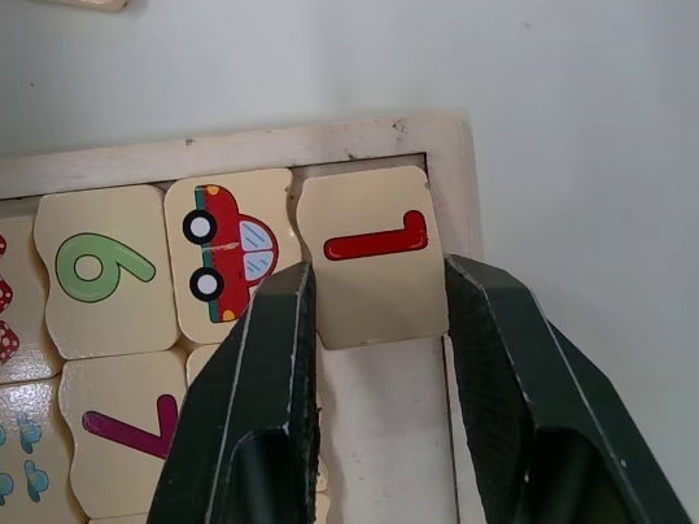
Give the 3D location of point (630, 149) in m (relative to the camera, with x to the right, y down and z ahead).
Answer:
(0.064, -0.026, 0.117)

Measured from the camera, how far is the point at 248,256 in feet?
0.36

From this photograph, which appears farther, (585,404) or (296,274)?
(296,274)

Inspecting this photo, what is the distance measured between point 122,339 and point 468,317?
0.241ft

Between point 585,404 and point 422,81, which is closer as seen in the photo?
point 585,404

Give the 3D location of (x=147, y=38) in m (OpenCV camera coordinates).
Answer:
(-0.045, -0.049, 0.108)

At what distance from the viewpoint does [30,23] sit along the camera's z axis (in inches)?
4.18

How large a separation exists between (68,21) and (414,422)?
0.12 m

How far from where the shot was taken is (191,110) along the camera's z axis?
0.362 ft

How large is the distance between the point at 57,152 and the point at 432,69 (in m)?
0.09

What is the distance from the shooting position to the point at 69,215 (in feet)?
0.35

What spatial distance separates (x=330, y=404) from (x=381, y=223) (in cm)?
4.3

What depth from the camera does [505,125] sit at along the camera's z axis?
11.5 centimetres

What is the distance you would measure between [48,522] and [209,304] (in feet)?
0.20

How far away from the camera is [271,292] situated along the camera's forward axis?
86 millimetres

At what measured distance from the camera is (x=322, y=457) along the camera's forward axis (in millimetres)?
116

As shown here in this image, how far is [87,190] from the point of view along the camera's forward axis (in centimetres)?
10.8

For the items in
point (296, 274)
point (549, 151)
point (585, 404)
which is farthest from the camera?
point (549, 151)

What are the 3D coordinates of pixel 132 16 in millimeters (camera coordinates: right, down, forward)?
(-48, -54, 107)

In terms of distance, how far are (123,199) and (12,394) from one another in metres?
0.05

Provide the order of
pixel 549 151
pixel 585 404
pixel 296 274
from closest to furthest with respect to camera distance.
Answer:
1. pixel 585 404
2. pixel 296 274
3. pixel 549 151

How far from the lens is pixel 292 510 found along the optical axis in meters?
0.07
